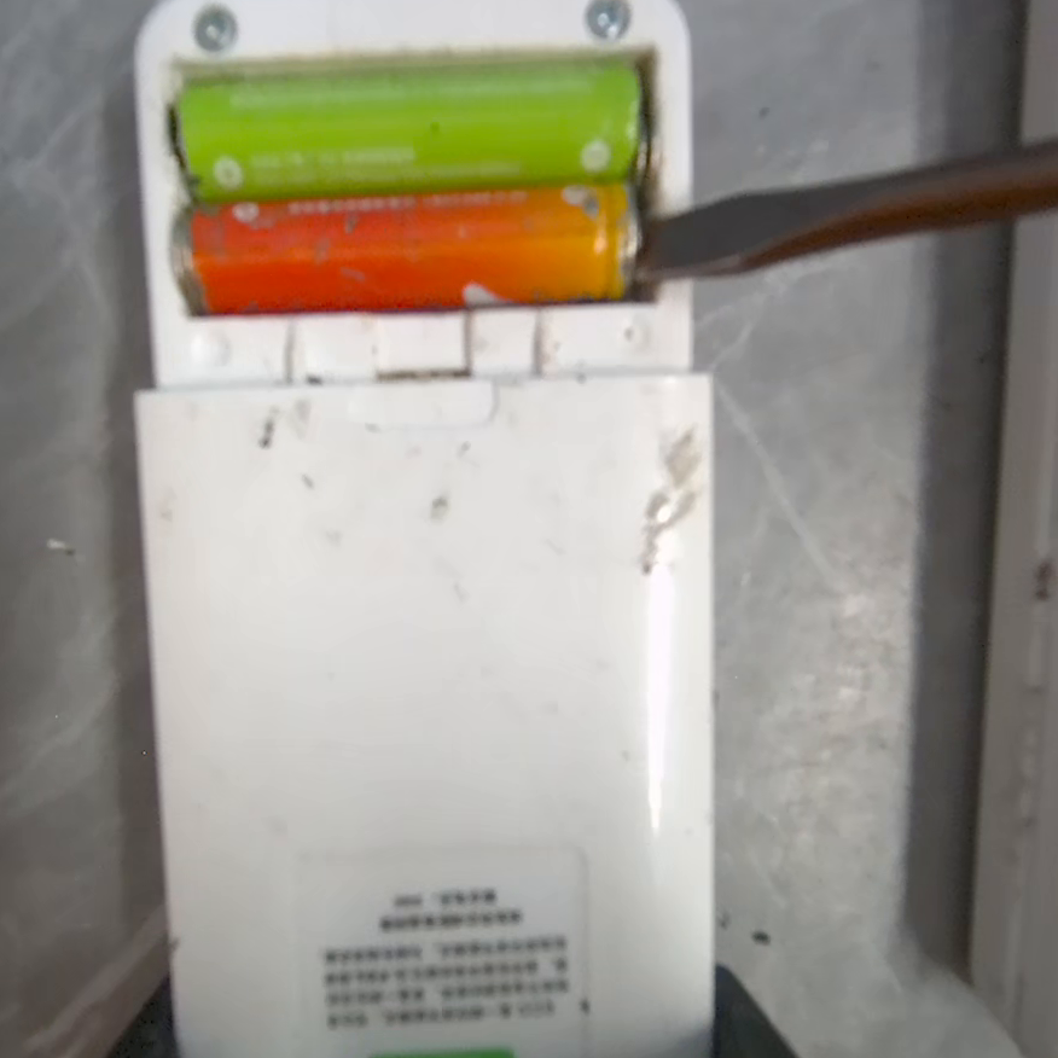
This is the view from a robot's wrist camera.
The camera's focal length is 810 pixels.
Operator: How long is the green battery located at (x=484, y=126), measured along its longest visible side? I need it in millimetres. A rough figure will do. Use a full sentence.
Robot: A ruler laid along the green battery located at (x=484, y=126) would read about 43 mm.
Operator: How far do you reckon the green battery located at (x=484, y=126) is from the orange battery located at (x=509, y=246)? I need it in millimetres. A rough figure will do. Use a full sentence.
Robot: A straight line from the green battery located at (x=484, y=126) to the orange battery located at (x=509, y=246) would be 11 mm long.
Operator: The green battery located at (x=484, y=126) is how far from the camera? I need it in millimetres. A rough figure will do. Use a full sentence.
Robot: From where the picture was taken, the green battery located at (x=484, y=126) is about 75 mm away.
Operator: What's the camera's distance to the orange battery located at (x=509, y=246)? I need it in millimetres. A rough figure will do. Use a full sentence.
Robot: In camera coordinates, the orange battery located at (x=509, y=246) has a depth of 75 mm.
